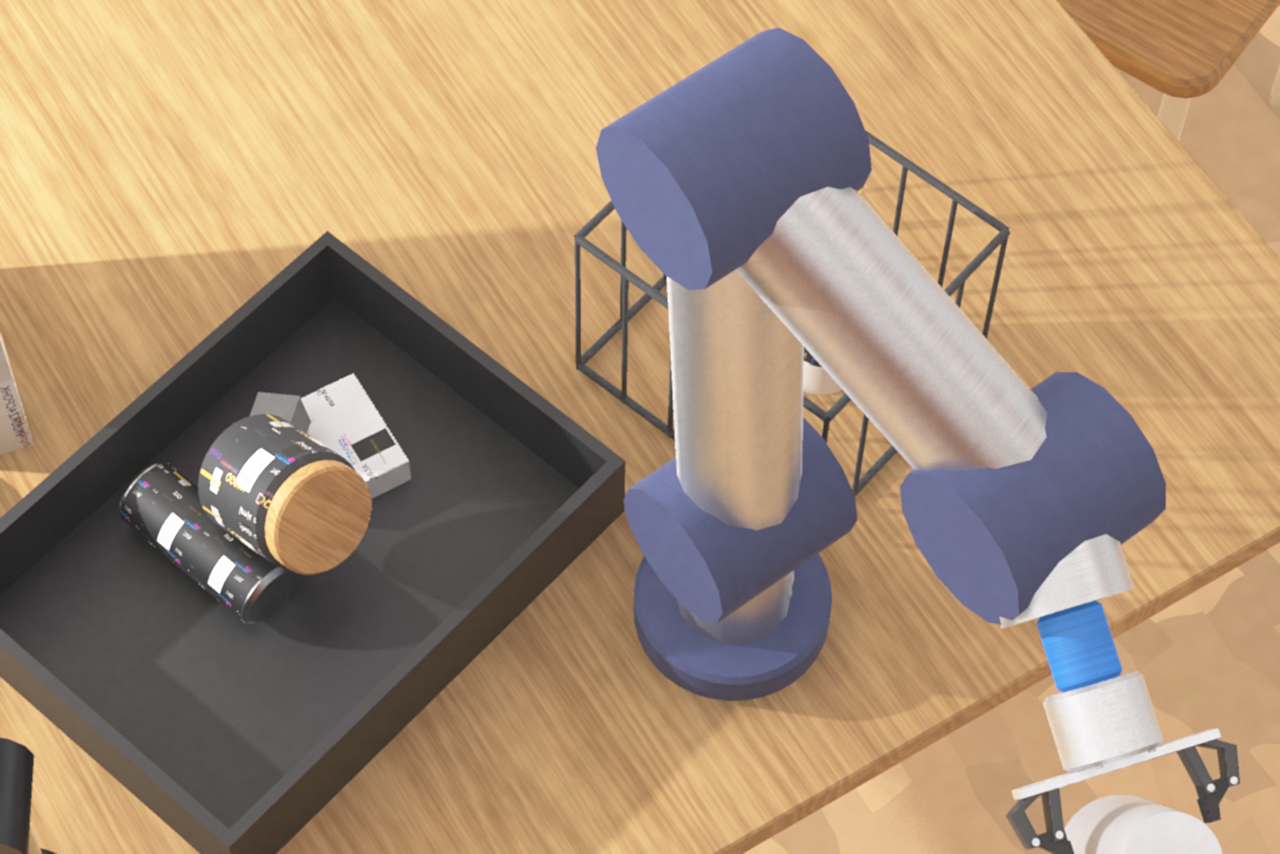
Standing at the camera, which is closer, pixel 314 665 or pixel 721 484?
pixel 721 484

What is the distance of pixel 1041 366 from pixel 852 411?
152 mm

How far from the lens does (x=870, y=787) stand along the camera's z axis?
310.0 cm

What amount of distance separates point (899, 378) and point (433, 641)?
19.13 inches

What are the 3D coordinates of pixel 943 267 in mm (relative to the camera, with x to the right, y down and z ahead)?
(226, -119, 2224)

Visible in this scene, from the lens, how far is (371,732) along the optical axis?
2075 mm

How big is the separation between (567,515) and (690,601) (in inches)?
5.32

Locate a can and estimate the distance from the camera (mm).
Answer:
[203, 544], 2134 mm

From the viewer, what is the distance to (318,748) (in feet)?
6.67

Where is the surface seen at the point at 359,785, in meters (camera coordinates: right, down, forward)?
(-0.197, 0.252, 2.099)

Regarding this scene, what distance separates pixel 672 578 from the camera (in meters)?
2.04

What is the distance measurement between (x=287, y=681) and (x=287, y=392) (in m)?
0.24

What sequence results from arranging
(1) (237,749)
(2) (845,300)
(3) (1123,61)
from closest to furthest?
(2) (845,300), (1) (237,749), (3) (1123,61)

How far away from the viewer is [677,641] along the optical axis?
2121mm

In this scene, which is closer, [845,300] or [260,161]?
[845,300]

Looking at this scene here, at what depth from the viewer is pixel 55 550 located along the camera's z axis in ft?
7.18

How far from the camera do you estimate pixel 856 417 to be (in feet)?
7.41

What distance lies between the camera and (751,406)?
6.109ft
